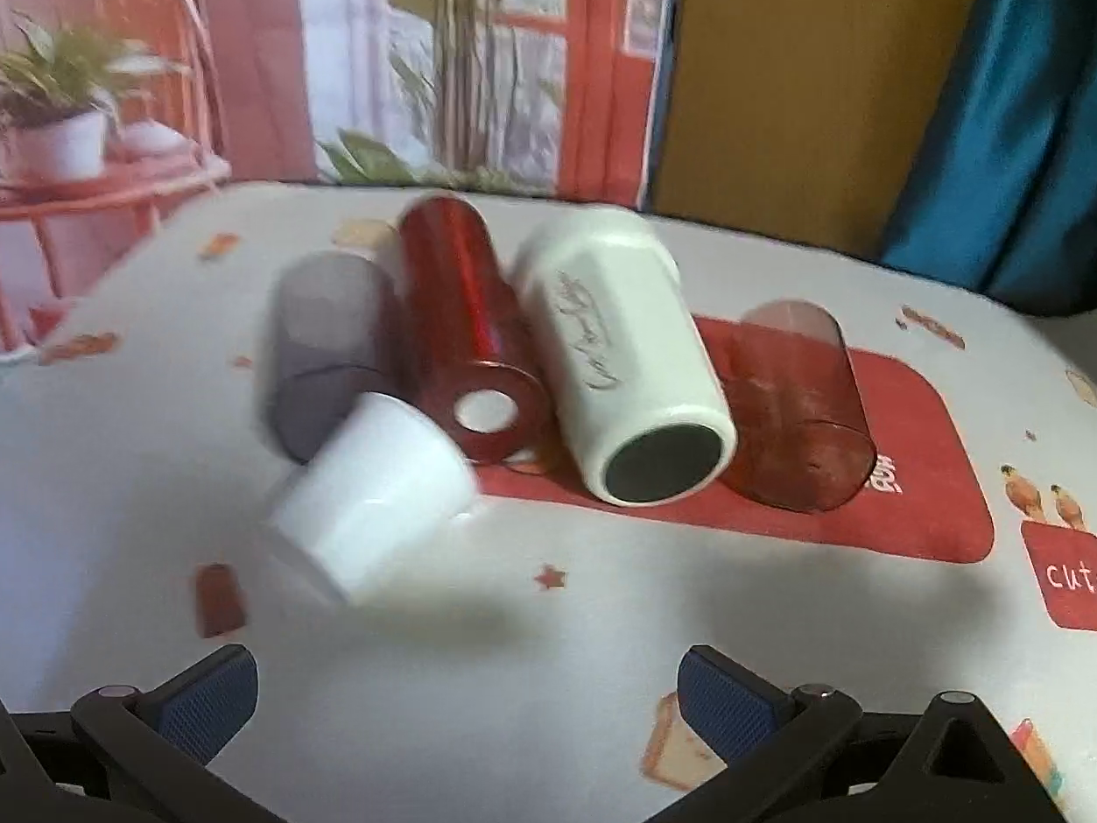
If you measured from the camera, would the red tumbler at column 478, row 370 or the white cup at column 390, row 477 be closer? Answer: white cup
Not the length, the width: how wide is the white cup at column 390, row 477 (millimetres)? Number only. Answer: 70
